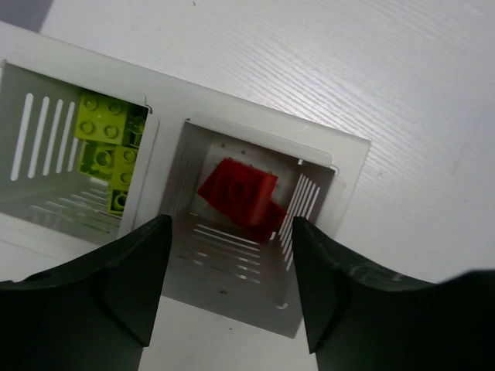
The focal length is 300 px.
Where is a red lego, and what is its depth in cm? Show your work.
Location: (240, 197)
Endpoints: (206, 179), (267, 204)
Span in the image = √((267 - 206)² + (204 - 179)²) = 66 px
Actual span ≈ 5.0 cm
Distance = focal length · actual span / span in the image = 300 · 5.0 / 66 = 22.7 cm
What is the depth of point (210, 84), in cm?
26.3
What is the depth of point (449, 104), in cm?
25.3
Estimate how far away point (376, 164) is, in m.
0.265
